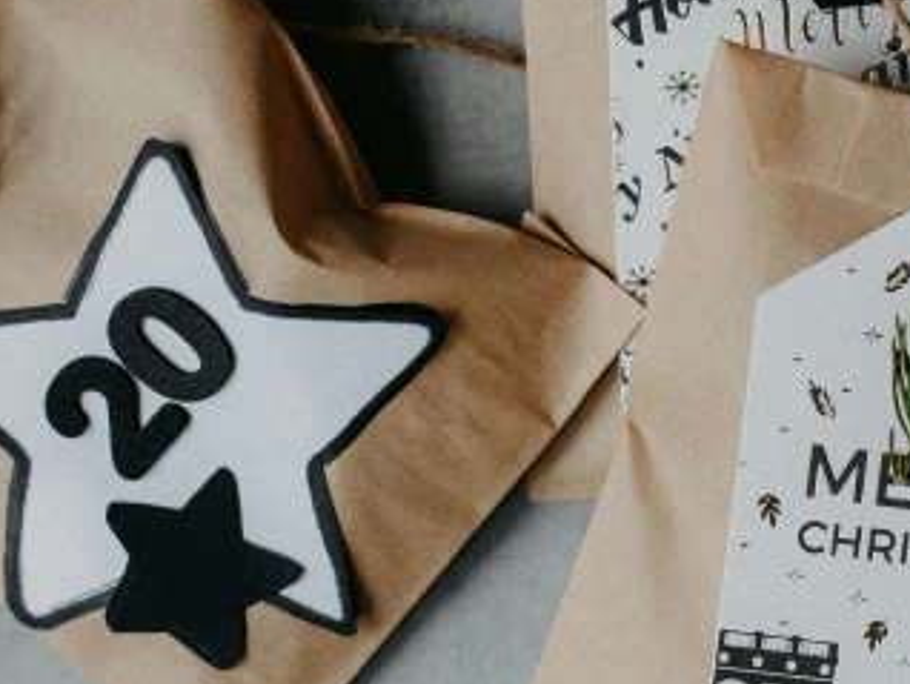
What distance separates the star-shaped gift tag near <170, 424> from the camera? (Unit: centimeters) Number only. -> 30.9
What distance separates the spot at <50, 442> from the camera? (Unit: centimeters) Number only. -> 31.1
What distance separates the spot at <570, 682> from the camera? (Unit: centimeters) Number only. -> 30.6
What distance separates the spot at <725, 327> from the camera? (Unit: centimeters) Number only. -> 29.2
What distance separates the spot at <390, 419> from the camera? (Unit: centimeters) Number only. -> 31.1
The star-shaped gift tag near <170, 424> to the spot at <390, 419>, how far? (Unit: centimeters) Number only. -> 3.1
